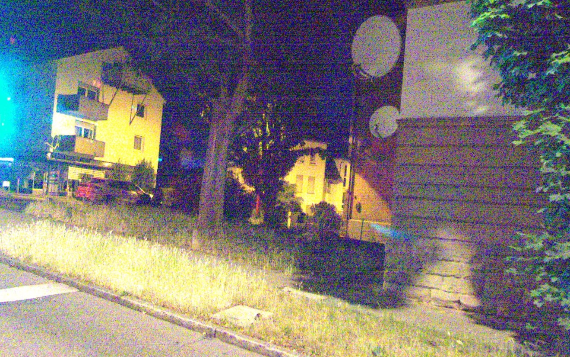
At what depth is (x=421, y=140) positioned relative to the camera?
7.45 m

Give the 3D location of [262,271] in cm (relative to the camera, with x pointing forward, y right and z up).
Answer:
(819, -45, -173)

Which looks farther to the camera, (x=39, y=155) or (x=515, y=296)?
(x=39, y=155)

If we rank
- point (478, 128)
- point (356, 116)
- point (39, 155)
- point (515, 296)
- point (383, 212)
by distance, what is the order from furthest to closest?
point (39, 155)
point (356, 116)
point (383, 212)
point (478, 128)
point (515, 296)

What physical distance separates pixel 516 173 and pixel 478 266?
146 centimetres

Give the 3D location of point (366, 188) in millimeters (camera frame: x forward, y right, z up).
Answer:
(21989, 4050, -477)

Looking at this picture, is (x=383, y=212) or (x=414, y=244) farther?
(x=383, y=212)

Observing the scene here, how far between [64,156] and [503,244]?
1252 inches

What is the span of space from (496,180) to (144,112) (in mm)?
35787

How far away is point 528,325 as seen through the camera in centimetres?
655

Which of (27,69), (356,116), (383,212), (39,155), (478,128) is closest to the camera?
(478,128)

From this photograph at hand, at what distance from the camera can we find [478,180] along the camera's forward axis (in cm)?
703

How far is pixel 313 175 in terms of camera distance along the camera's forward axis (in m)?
42.7

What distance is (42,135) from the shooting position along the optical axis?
92.7 feet

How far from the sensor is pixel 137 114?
112 feet

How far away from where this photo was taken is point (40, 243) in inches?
260

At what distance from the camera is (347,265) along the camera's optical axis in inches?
376

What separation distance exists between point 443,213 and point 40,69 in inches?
1202

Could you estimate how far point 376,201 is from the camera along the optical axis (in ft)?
69.5

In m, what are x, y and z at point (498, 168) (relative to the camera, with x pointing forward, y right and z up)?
(6.95, 3.25, 0.13)

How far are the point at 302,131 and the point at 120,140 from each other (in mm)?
18162

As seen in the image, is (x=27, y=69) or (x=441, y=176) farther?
(x=27, y=69)

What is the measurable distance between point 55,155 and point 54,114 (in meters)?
2.68
